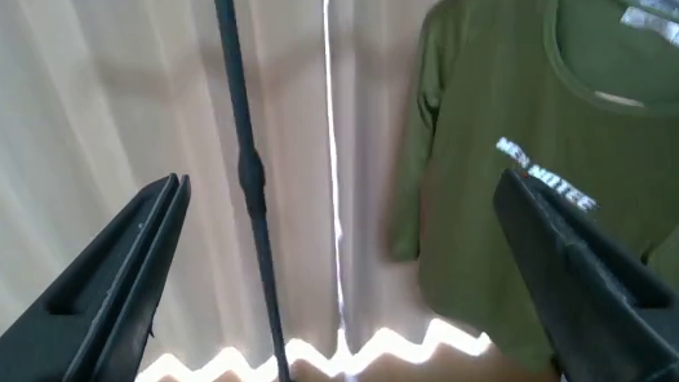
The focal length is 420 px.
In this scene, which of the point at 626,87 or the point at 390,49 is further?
the point at 390,49

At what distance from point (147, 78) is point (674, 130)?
0.640 metres

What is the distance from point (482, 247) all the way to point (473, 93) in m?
0.223

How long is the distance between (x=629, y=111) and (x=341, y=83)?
0.378m

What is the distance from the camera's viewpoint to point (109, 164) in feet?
2.309

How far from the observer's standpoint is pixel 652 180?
1.364 ft

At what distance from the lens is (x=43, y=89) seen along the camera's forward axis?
0.619m

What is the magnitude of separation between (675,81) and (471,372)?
2.984 ft

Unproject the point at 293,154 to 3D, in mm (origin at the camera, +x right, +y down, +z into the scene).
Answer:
(-81, -65, 725)

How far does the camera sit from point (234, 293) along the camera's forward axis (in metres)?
0.908

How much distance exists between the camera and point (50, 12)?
0.555m

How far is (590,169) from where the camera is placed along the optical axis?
456 mm

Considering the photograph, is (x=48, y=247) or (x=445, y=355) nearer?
(x=48, y=247)

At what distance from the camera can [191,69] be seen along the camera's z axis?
2.022 ft

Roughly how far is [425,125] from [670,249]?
31.1 cm

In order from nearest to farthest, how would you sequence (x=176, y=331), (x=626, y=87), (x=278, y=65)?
1. (x=626, y=87)
2. (x=278, y=65)
3. (x=176, y=331)

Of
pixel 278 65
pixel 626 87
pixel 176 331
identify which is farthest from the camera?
pixel 176 331

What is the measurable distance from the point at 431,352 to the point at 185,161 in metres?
0.819

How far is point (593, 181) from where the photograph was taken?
459mm

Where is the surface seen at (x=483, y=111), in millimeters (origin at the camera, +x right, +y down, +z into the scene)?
(174, -97, 524)

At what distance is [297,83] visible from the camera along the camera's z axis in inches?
25.59

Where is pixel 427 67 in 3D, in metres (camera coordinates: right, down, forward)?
(0.114, -0.162, 0.560)

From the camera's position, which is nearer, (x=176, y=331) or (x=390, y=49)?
(x=390, y=49)
